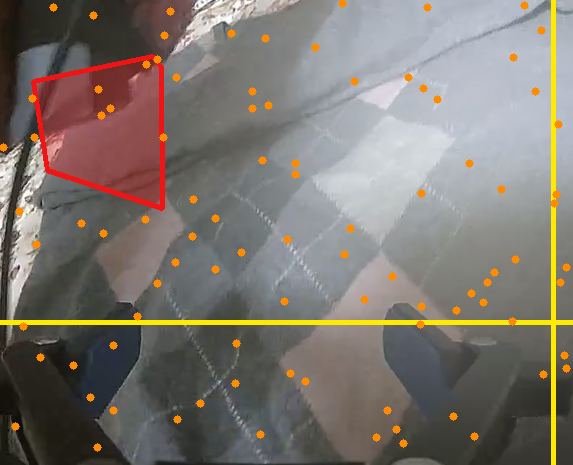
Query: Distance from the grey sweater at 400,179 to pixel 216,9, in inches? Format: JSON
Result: {"result_in": 15.5}
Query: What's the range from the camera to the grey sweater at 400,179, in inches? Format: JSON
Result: {"result_in": 8.7}
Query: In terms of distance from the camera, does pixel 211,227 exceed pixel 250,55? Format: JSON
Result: {"result": false}
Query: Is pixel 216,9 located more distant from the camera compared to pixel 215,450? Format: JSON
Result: {"result": true}
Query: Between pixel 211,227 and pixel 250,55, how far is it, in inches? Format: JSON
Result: {"result_in": 7.4}
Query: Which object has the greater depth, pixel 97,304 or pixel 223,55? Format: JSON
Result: {"result": "pixel 223,55"}
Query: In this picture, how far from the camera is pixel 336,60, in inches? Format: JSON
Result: {"result_in": 12.7}
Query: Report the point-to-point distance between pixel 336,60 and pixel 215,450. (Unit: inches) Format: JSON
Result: {"result_in": 9.5}
